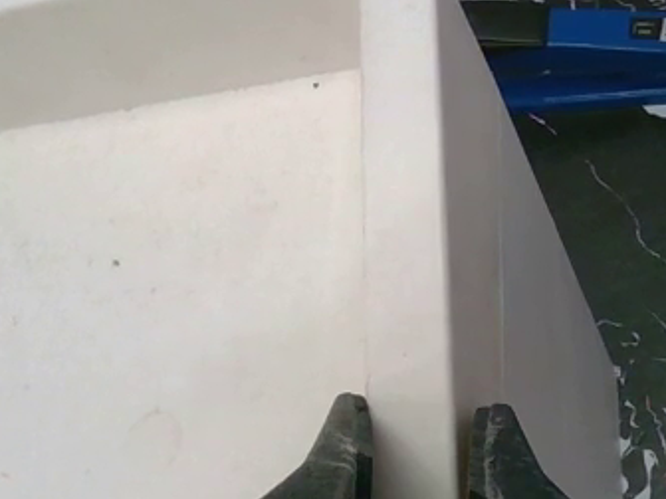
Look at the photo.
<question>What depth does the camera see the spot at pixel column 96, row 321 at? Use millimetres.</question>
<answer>about 201 millimetres</answer>
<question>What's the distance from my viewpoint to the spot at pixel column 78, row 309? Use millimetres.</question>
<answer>about 204 millimetres</answer>
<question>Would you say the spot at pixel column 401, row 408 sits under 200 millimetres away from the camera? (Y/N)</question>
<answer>Y</answer>
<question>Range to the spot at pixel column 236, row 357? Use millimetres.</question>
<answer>about 185 millimetres</answer>
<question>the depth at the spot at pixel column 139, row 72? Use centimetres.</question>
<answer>about 20.5 centimetres</answer>
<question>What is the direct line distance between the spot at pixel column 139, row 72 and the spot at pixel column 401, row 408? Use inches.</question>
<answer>about 4.4 inches</answer>
